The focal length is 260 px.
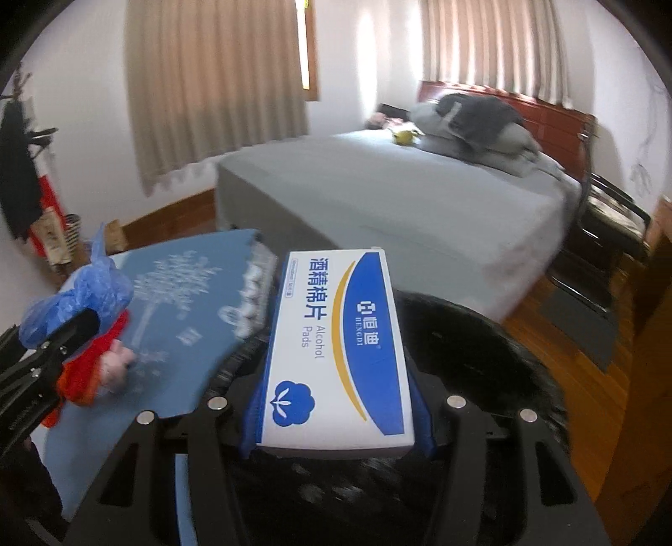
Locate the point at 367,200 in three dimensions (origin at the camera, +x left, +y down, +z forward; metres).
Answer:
(-0.080, -0.232, 0.669)

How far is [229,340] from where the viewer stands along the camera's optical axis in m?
0.285

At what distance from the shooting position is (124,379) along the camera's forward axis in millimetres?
221

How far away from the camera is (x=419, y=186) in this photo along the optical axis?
0.756 m

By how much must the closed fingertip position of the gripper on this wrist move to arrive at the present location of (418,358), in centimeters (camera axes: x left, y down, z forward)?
(-9.8, 5.2, 16.9)

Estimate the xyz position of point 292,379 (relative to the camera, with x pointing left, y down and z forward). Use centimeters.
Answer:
(1.6, 3.3, 8.7)

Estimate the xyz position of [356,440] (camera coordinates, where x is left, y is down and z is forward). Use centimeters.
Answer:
(-0.6, 4.9, 7.1)

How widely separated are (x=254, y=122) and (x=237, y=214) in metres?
1.074

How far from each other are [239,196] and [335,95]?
1.841m

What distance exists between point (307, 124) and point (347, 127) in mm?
573

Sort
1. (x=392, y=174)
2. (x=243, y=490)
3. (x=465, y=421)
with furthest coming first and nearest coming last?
(x=392, y=174) → (x=243, y=490) → (x=465, y=421)

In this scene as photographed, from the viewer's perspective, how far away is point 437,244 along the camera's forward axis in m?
0.481

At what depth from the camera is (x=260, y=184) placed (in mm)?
945

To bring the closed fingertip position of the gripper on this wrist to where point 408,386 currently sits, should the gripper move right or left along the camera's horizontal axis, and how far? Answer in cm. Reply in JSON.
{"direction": "right", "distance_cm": 2.4}

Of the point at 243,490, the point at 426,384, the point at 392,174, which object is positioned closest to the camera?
the point at 426,384

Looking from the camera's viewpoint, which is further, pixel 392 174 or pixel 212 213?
pixel 212 213

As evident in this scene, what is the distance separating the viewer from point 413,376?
8.9 centimetres

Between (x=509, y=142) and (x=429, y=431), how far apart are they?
1.420 metres

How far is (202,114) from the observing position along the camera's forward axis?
1.509 m

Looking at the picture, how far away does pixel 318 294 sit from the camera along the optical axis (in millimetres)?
116

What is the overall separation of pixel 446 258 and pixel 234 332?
1.251 feet

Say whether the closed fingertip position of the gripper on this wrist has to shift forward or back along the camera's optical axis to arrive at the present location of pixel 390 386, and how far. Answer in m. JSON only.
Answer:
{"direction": "back", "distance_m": 0.045}

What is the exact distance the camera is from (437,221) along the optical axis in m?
0.556

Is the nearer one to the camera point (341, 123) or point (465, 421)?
point (465, 421)

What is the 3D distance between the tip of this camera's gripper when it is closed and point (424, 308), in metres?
0.178

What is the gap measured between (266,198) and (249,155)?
28.79 inches

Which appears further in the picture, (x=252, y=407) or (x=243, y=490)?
(x=243, y=490)
